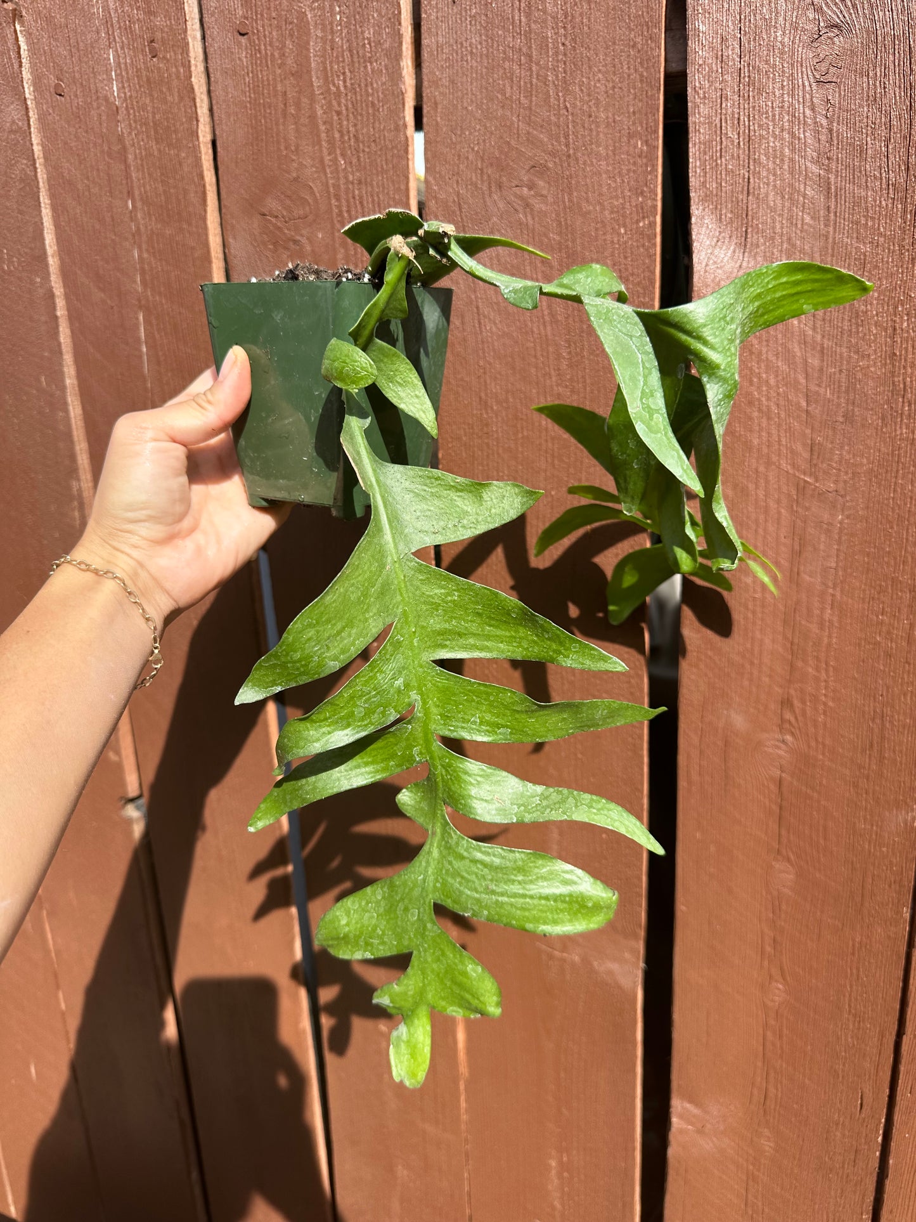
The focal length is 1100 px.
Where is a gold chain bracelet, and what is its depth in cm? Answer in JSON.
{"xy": [133, 599], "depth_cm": 49.0}
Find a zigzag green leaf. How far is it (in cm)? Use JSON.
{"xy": [411, 737], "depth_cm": 39.3}
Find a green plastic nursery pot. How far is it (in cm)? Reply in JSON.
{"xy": [305, 397], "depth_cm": 41.6}
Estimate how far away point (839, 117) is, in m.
0.458
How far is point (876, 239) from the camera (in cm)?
46.3
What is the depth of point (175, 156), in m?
0.537
